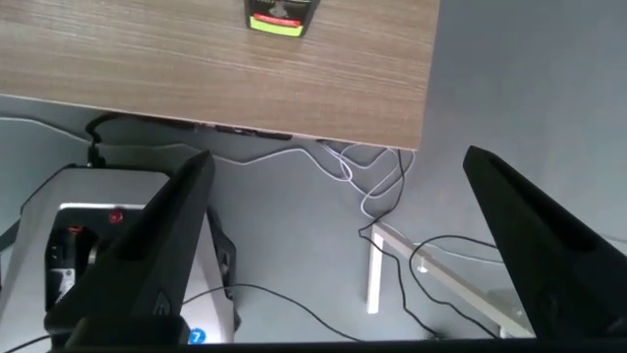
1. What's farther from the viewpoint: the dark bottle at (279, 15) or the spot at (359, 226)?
spot at (359, 226)
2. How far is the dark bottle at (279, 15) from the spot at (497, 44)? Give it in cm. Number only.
121.6
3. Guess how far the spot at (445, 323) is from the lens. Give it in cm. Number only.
127.9
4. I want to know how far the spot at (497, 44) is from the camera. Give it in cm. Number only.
120.2
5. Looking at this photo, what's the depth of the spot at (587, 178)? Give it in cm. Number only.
131.4
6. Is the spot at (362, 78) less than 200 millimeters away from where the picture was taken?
no
